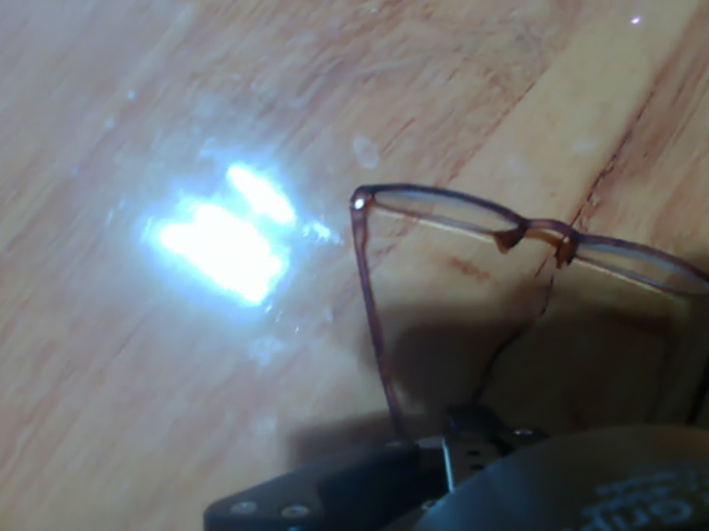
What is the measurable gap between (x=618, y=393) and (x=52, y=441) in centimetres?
20.0

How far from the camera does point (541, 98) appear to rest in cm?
24.1

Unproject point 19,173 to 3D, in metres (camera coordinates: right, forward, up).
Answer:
(-0.114, 0.230, 0.032)

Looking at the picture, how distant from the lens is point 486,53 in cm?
24.0

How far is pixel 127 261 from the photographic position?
0.760 feet

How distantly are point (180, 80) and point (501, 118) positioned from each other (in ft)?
0.374

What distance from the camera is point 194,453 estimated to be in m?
0.233

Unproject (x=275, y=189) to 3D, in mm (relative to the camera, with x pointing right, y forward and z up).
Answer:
(-28, 235, 27)

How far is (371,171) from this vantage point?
0.237 meters

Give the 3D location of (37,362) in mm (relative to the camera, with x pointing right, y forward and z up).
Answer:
(-108, 229, -33)

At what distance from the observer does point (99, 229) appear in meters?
0.231

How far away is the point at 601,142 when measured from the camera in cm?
24.3

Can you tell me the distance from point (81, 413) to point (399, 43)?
170 mm

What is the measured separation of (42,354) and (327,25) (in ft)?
0.495

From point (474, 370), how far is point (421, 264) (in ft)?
0.140

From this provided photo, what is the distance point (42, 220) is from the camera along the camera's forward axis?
230mm

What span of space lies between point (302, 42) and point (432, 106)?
0.051 metres

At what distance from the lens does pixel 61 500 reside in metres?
0.229
